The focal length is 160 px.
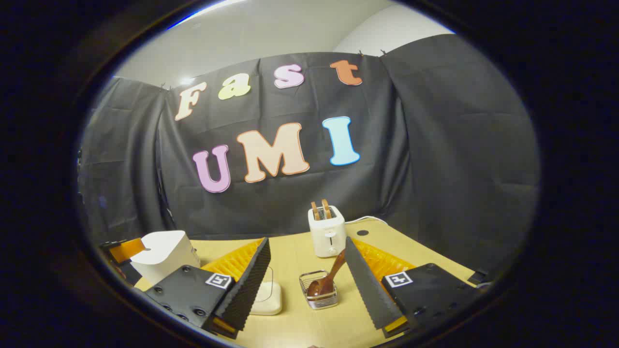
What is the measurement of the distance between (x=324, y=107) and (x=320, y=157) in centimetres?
36.6

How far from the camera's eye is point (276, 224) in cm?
91.9

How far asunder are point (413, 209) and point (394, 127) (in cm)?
64.5

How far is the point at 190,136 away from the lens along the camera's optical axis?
801mm

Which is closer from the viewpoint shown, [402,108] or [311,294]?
[311,294]

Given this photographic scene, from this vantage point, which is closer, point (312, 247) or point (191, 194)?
point (312, 247)

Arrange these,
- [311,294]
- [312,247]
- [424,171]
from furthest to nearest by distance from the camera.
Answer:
[424,171] > [312,247] > [311,294]

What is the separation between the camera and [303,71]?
0.829 meters

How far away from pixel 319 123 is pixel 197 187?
2.991 feet

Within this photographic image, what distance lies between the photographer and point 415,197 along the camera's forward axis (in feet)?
2.894

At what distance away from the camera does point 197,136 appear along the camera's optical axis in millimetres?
807

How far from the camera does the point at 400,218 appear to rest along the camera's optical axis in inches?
35.01

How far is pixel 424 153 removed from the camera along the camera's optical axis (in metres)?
0.762

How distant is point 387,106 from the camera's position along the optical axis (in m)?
0.826

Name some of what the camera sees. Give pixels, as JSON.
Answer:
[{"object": "small wire-rimmed chopstick holder", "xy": [319, 293]}]

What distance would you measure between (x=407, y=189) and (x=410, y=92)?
744mm

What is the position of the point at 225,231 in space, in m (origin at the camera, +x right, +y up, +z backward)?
(-0.553, -0.404, -0.872)

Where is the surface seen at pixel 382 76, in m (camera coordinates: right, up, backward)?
(0.532, 0.841, -0.804)
